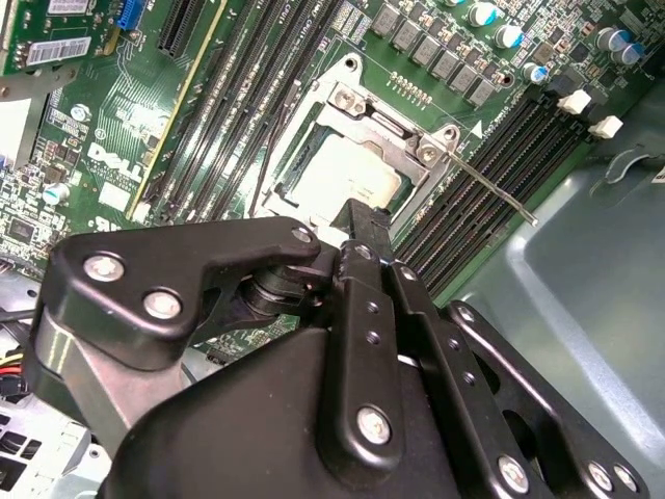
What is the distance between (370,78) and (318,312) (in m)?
0.116

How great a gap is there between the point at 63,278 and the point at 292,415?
0.043 m

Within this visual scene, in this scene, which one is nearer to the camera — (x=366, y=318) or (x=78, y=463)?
(x=366, y=318)

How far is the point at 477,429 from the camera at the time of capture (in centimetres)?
7.2

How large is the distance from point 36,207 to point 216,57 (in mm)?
126

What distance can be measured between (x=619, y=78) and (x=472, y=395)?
0.175 m

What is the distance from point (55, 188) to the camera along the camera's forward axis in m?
0.197

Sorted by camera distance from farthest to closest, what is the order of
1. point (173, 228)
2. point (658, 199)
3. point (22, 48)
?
point (658, 199) → point (22, 48) → point (173, 228)

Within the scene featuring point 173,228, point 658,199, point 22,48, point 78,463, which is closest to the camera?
point 173,228

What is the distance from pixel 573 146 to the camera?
190 mm

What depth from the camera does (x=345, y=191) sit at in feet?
0.648

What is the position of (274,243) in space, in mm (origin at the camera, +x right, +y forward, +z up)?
(-14, 103, 1)

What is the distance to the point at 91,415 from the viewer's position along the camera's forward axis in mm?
65

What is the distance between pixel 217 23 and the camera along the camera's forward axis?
5.56 inches

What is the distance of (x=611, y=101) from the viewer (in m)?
0.185

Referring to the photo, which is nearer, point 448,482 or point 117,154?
point 448,482

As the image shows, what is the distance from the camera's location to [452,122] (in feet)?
0.620

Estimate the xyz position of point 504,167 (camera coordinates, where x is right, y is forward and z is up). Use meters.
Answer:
(0.083, 0.195, 0.038)

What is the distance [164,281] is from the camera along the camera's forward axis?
0.073 m

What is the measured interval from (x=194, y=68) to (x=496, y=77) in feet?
0.413

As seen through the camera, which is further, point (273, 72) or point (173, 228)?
point (273, 72)

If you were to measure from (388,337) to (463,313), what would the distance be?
4.2cm

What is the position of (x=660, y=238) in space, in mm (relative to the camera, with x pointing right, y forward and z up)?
(123, 152, 3)
